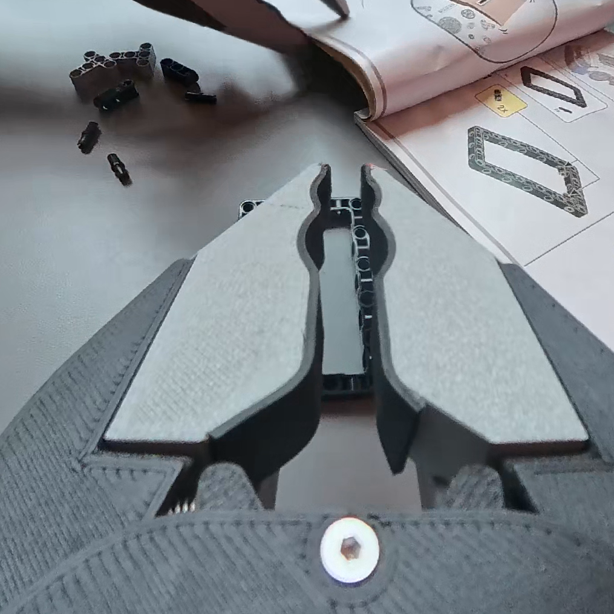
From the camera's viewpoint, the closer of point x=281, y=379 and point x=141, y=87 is point x=281, y=379.
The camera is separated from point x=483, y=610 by 2.0 in.
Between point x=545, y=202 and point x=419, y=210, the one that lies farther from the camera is point x=545, y=202.
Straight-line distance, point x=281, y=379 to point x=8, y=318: 6.6 in.
